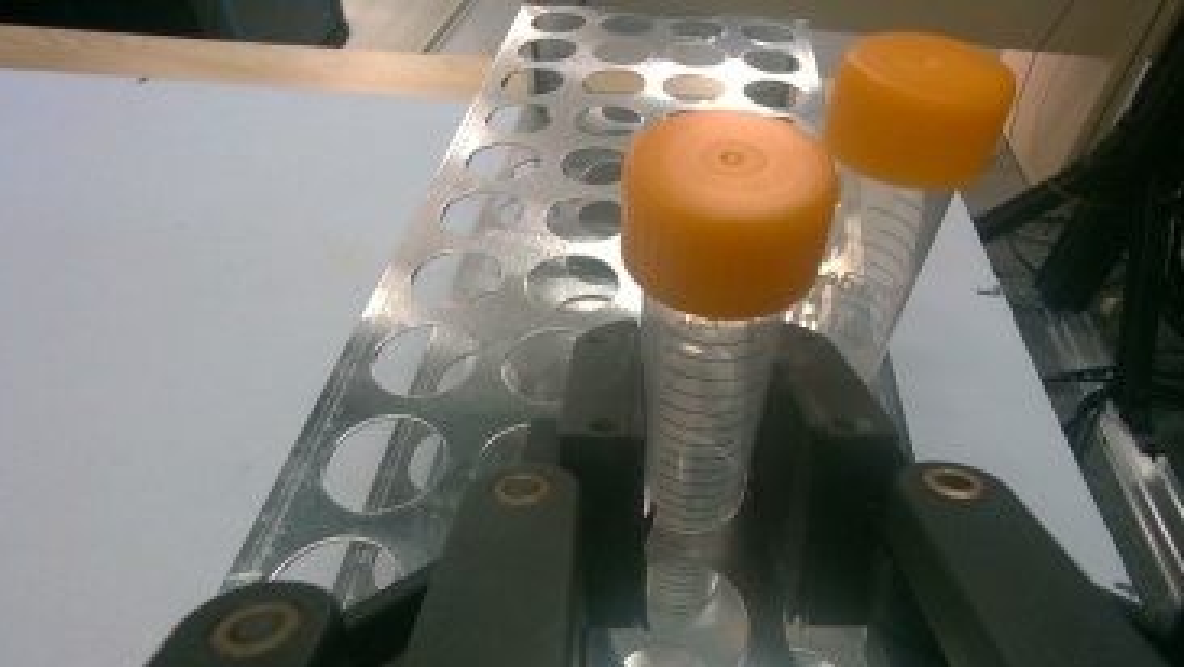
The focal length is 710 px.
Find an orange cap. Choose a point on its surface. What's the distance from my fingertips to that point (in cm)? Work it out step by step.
Where the fingertips would meet: at (702, 429), depth: about 11.2 cm
Orange cap: at (920, 89), depth: about 7.9 cm
Ahead = object depth - fingertip depth = 7.9 - 11.2 = -3.3 cm
Right of the fingertips: about 2.2 cm
Down from the fingertips: about -4.0 cm
Straight-line distance = sqrt(ahead^2 + right^2 + down^2) = sqrt((-3.3)^2 + 2.2^2 + (-4.0)^2) = 5.6 cm
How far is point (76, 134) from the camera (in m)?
0.32
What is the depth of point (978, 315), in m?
0.26
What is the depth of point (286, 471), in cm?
10.9
